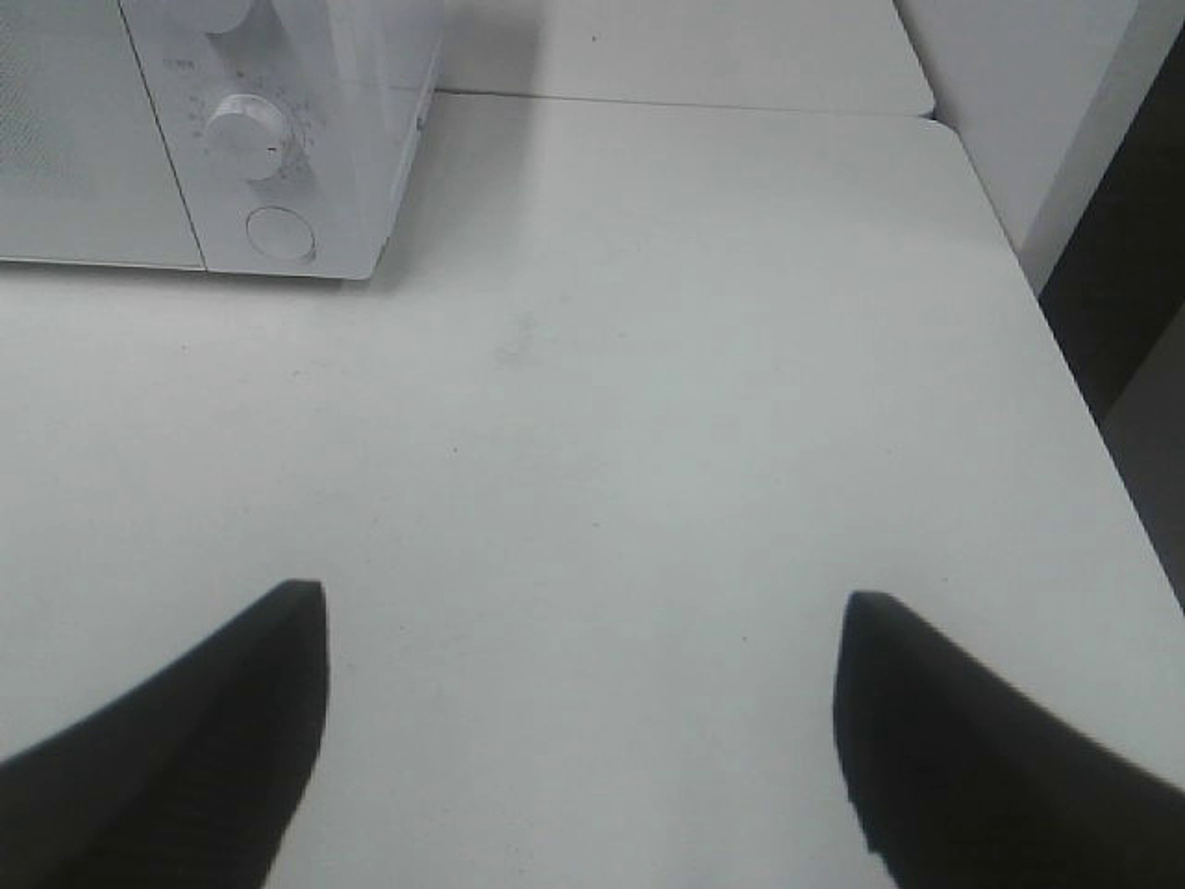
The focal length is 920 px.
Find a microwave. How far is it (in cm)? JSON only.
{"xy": [182, 134], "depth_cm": 46.1}
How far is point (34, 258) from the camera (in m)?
0.520
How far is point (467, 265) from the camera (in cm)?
55.8
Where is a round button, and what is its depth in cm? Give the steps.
Location: (249, 130)
Edges: (226, 171), (271, 103)
Size in pixels = √((271 - 226)² + (171 - 103)²) = 82 px
Physical size ≈ 4.1 cm
Distance from the camera = focal length · physical size / size in pixels = 920 · 4.1 / 82 = 46.0 cm
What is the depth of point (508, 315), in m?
0.530
